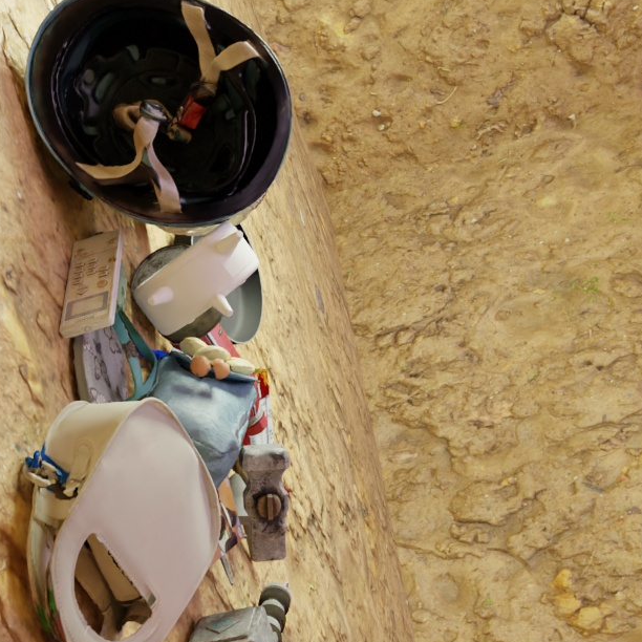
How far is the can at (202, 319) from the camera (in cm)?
111.2
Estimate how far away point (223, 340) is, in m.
1.160
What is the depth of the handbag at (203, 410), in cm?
100.4
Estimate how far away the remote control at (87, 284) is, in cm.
90.2
